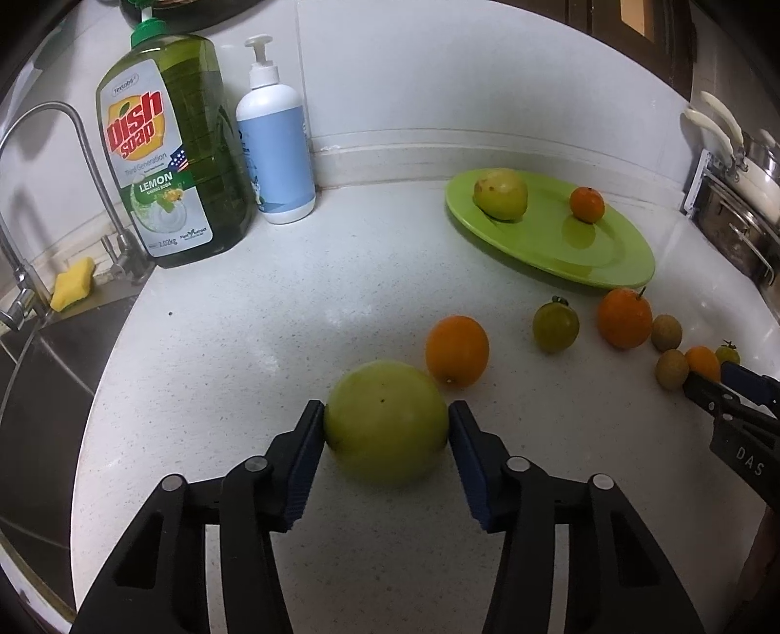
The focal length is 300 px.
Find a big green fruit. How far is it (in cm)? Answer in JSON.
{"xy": [385, 412], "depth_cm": 9.2}
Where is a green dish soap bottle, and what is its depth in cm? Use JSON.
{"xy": [174, 155], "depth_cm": 15.8}
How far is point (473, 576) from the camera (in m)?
0.09
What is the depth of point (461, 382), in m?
0.13
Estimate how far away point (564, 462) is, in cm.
11.6
